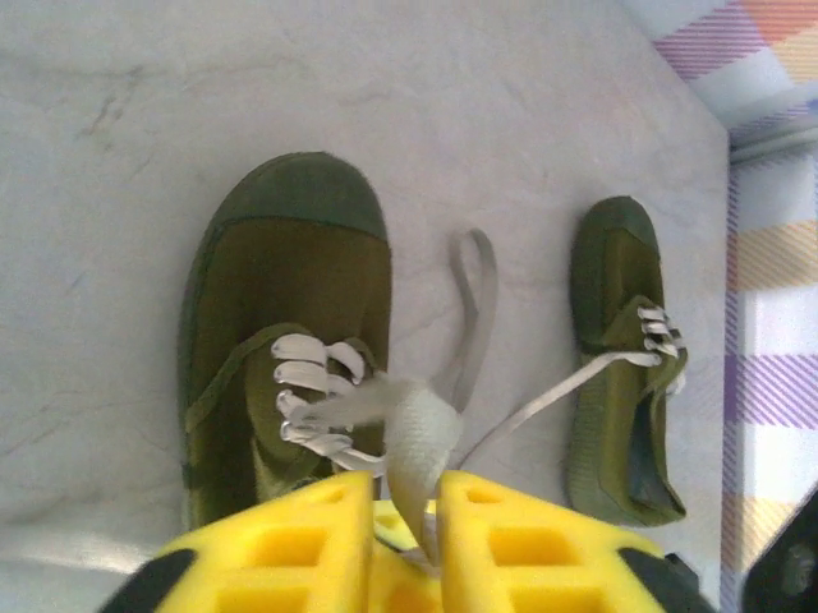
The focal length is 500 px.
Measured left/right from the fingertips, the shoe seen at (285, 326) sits 1.9 in left.
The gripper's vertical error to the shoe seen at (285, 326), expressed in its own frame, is 1.0 in down.
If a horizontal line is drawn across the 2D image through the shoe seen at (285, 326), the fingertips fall below it.
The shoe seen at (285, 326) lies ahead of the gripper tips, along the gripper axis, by 4.5 in.
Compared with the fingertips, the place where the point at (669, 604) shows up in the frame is lower.
